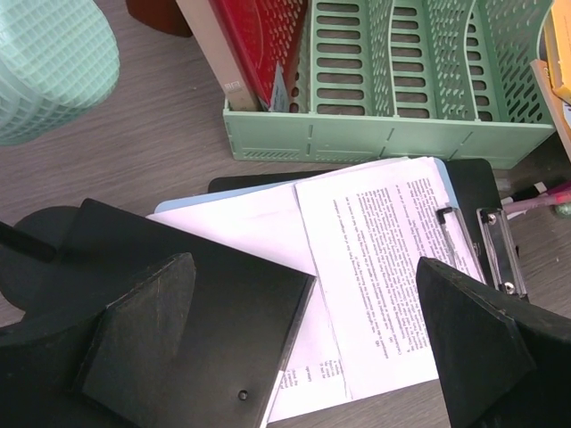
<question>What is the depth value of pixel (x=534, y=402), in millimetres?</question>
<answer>68 mm</answer>
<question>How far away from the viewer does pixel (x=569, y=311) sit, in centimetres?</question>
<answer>38.4 cm</answer>
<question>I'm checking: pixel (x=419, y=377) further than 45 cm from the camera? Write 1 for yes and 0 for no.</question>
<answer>0</answer>
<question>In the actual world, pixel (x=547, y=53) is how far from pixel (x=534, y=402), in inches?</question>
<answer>17.0 in</answer>
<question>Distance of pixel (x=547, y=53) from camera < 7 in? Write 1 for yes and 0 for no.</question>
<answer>0</answer>
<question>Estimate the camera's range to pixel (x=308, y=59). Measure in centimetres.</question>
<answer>47.6 cm</answer>
